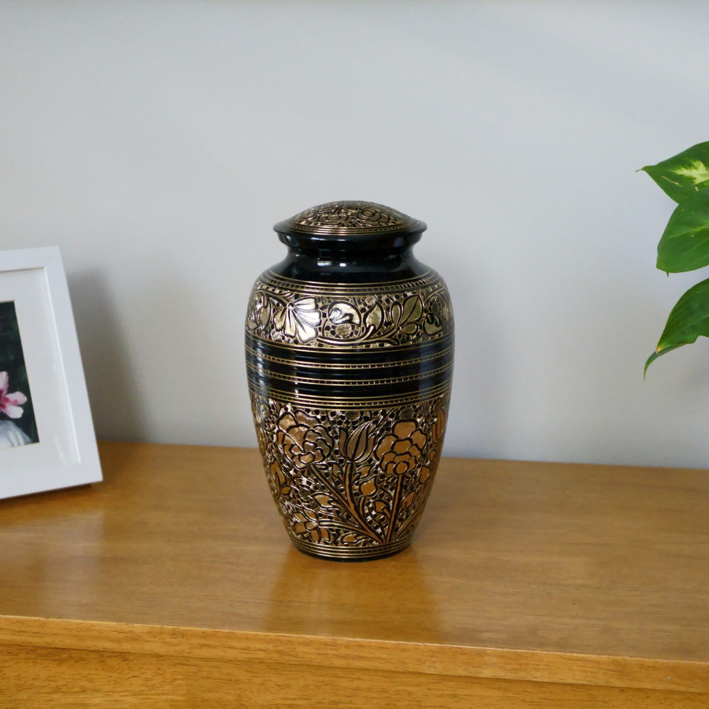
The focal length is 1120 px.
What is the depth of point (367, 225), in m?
0.798
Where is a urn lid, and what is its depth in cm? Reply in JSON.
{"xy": [349, 222], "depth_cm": 79.8}
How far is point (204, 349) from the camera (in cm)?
107.2
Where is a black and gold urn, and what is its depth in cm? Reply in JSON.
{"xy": [351, 377], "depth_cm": 78.6}
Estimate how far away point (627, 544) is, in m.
0.871
